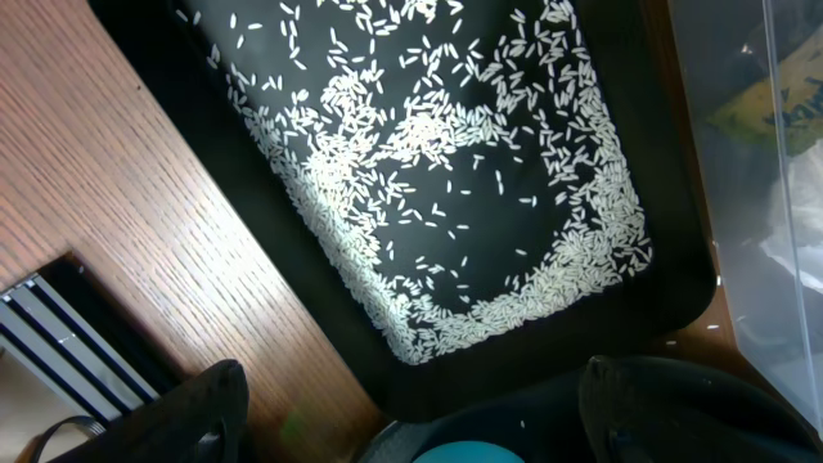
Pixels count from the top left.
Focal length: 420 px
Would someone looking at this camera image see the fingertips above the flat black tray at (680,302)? No.
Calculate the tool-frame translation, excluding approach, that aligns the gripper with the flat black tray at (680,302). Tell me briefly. Shift 137 mm right and 55 mm down.
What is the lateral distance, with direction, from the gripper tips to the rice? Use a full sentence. The lateral shift required before the jaws line up with the rice is 11 mm right.
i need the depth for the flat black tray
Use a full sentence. The scene depth at the flat black tray is 214 mm.
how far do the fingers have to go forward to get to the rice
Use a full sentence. The gripper's remaining advance to be level with the rice is 139 mm.
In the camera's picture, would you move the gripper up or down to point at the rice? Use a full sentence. Pointing the TCP at the rice means moving it in the image up.
